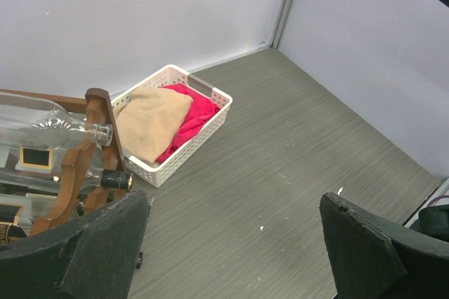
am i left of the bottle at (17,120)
No
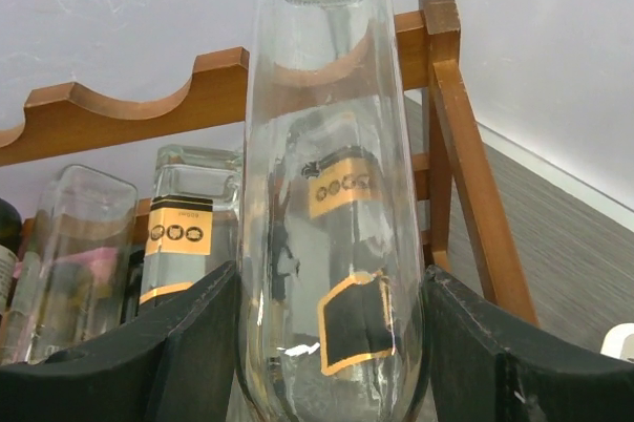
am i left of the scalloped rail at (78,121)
No
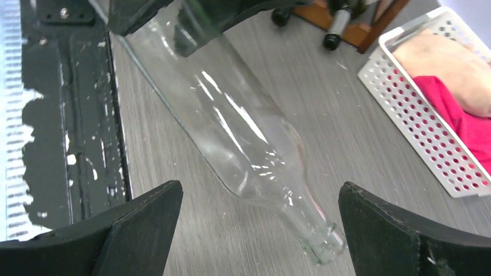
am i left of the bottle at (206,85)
No
